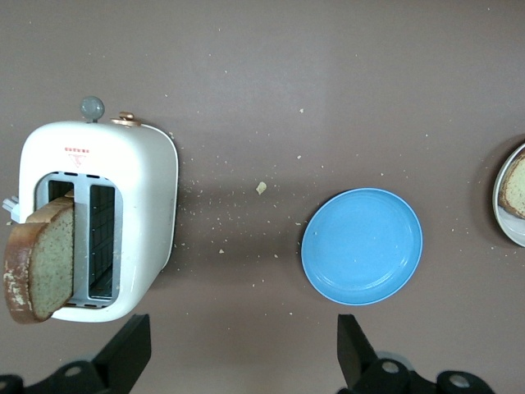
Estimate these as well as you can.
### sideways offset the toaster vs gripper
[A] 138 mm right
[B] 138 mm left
[B] 138 mm left

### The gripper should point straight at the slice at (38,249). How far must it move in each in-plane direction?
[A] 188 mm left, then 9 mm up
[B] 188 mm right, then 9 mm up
[A] 188 mm left, then 9 mm up

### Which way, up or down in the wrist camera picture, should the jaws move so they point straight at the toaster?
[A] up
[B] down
[A] up

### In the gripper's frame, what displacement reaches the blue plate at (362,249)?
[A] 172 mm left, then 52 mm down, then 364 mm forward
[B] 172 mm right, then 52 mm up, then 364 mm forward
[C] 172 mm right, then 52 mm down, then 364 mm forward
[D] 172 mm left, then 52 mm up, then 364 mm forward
[C] 172 mm right, then 52 mm down, then 364 mm forward

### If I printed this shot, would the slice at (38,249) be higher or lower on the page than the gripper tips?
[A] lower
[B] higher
[B] higher

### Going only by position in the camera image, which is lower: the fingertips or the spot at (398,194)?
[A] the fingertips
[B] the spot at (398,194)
[A] the fingertips

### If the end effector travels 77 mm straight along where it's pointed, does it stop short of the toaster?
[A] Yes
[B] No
[A] Yes

